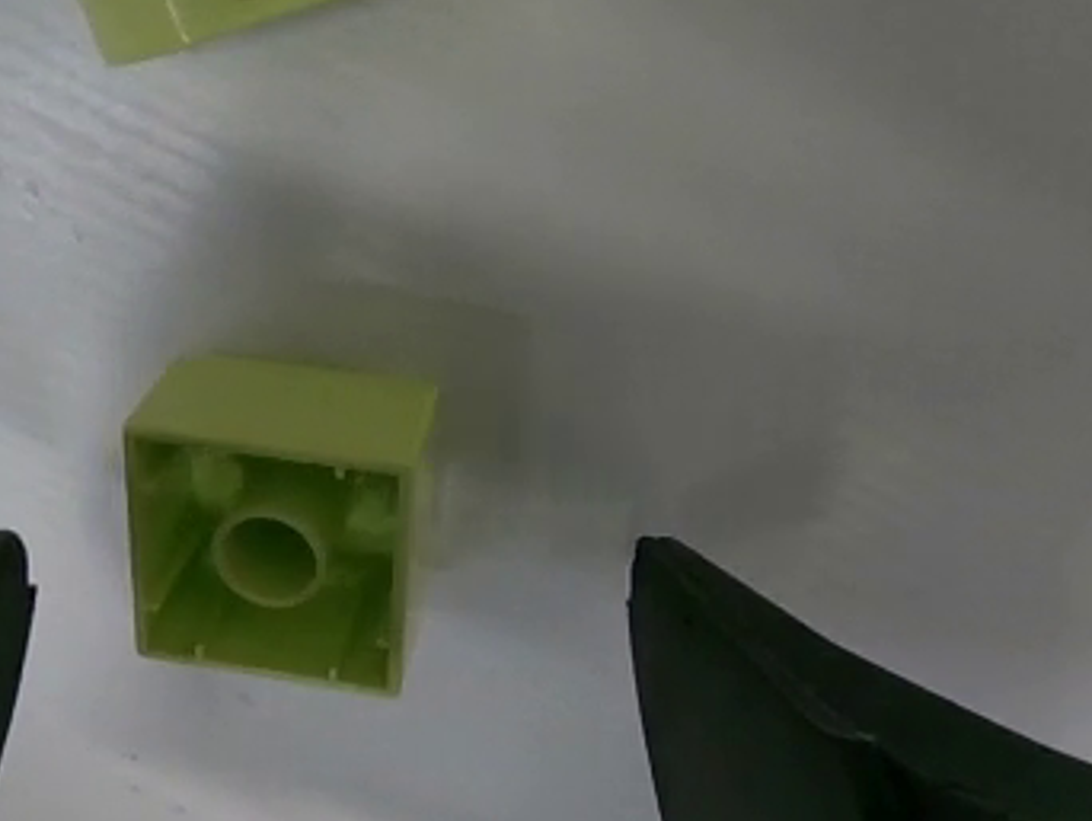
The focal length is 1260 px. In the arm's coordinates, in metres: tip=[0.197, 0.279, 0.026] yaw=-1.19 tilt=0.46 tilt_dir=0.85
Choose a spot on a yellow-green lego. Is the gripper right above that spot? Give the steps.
Yellow-green lego: pixel (276, 477)
Spot straight below the gripper: (324, 563)
Error right in the picture ≈ -0.003 m
Error up in the picture ≈ 0.014 m
Picture right, in the arm's axes = (cos(yaw), sin(yaw)) = (cos(-1.19), sin(-1.19)) = (0.372, -0.928)
Picture up, in the arm's axes = (-sin(yaw), cos(yaw)) = (0.928, 0.372)
Move = error right * picture right + error up * picture up = -0.003 * (0.372, -0.928) + 0.014 * (0.928, 0.372) = (0.012, 0.008) m
New position = tip + move = (0.197, 0.279) + (0.012, 0.008) = (0.209, 0.287) m
Length of the move = sqrt(0.012^2 + 0.008^2) = 0.014 m
Lined up (within 0.02 m)? 0.014 < 0.02, so yes
